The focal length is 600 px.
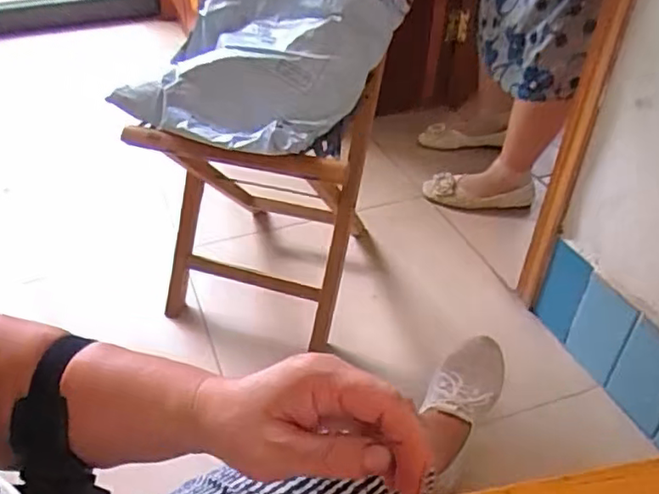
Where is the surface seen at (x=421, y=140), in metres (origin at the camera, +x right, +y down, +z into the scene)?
(0.234, -0.275, 1.566)

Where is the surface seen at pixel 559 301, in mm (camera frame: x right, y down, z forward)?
(390, 93, 1066)

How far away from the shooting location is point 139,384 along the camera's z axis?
1.165 feet

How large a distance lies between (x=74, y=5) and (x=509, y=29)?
1.572 metres

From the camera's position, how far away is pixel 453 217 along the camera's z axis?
1.362 metres

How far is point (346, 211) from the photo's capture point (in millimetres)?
1002

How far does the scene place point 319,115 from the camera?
0.869m

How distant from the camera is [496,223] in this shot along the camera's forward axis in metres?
1.357

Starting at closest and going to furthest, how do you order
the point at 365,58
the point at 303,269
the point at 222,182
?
the point at 365,58
the point at 222,182
the point at 303,269

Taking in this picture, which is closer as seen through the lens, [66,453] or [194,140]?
[66,453]

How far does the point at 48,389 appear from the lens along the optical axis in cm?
36.0

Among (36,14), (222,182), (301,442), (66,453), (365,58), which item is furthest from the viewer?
(36,14)

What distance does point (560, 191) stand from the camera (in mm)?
1044

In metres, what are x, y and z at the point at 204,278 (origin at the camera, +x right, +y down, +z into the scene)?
(-0.229, 0.058, 1.079)

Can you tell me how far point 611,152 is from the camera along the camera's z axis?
3.052 feet

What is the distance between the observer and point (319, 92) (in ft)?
2.822

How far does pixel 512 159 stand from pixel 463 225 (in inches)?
6.89

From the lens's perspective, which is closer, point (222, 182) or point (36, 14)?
point (222, 182)

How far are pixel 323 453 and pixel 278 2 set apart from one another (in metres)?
0.835

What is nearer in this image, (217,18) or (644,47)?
(644,47)

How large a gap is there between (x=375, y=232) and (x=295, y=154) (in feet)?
1.689

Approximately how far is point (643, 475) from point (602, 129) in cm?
73.1

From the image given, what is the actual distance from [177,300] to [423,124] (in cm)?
81.6
